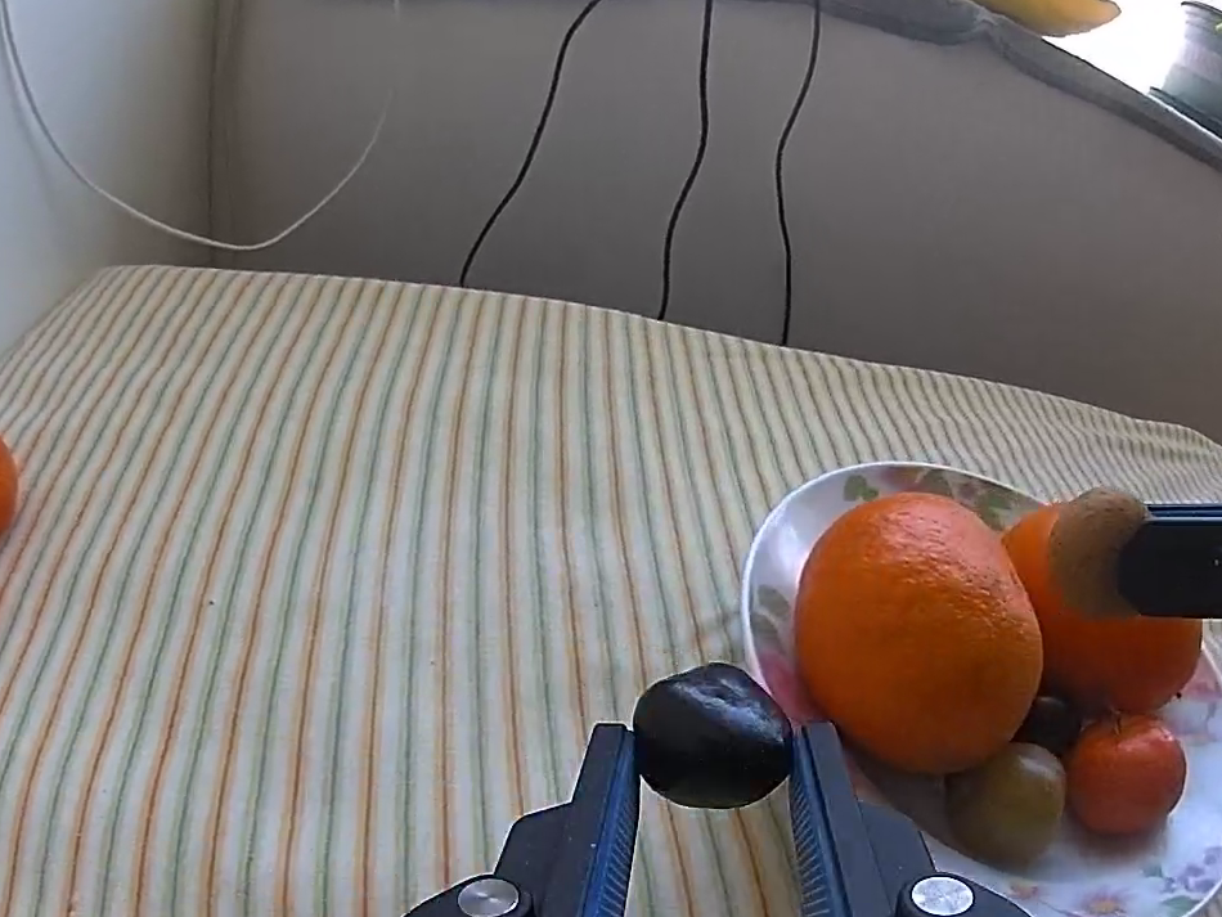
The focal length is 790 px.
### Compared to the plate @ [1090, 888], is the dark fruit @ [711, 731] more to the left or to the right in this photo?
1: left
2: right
1

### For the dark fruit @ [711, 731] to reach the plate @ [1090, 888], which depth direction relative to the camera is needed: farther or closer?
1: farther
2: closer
1

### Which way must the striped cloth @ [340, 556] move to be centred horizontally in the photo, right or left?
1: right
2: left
1

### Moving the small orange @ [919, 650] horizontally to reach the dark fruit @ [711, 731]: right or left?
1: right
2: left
2

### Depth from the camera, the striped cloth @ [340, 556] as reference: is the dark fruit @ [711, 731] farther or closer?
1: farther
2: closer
2

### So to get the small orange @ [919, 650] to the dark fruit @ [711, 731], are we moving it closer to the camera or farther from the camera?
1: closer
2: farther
1

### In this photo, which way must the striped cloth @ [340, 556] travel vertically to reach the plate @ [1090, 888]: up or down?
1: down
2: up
1

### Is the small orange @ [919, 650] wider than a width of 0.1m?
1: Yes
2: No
2

